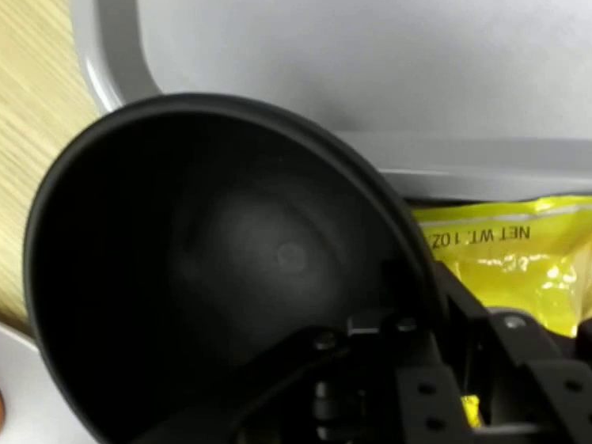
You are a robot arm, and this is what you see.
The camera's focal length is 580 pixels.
The photo places the bowl seen at (215, 267) at a depth of twenty centimetres.
Seen from the camera, the grey tray seen at (476, 54) lies at a depth of twenty centimetres.
From the viewpoint of this photo, the yellow potato chips bag seen at (546, 263) is eighteen centimetres away.
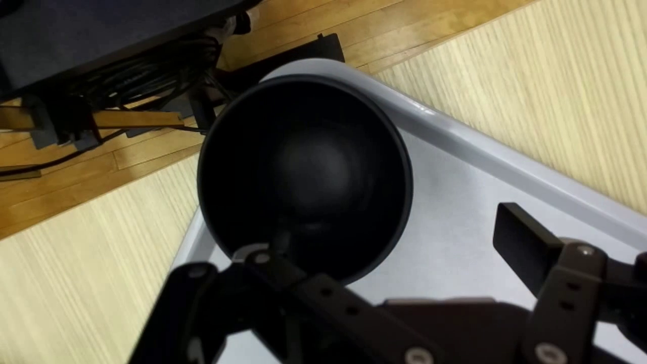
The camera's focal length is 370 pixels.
The photo places pixel (608, 24) at a depth of twenty-three centimetres.
Seen from the camera, the black bowl seen at (314, 171) lies at a depth of twenty-six centimetres.
From the viewpoint of this photo, pixel (475, 56) is twenty-four centimetres away.
